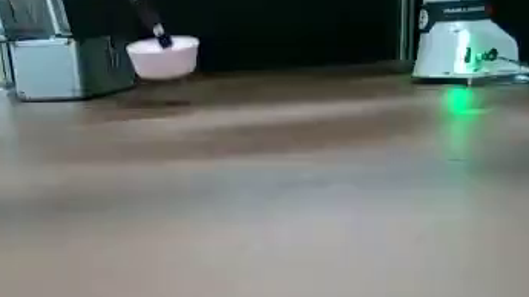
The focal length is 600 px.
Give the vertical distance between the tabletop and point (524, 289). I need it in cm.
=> 0.0
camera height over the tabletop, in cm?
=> 12.5
